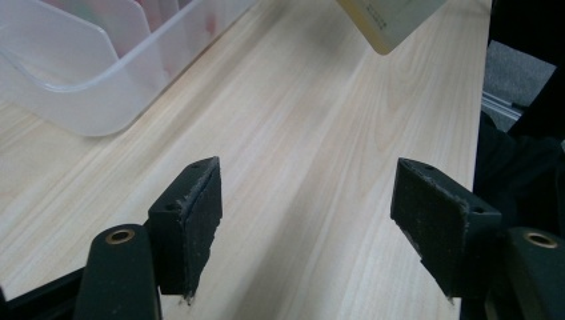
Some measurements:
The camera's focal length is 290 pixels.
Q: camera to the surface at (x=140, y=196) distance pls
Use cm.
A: Close to 16.2 centimetres.
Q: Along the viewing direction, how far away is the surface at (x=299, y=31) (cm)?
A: Approximately 26.2 centimetres.
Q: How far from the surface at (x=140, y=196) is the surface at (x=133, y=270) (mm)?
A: It comes to 118 millimetres.
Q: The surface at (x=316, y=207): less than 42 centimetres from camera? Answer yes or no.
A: Yes
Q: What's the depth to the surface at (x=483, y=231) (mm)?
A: It's roughly 65 millimetres from the lens.
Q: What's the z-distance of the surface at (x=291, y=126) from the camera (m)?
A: I'd say 0.203 metres.
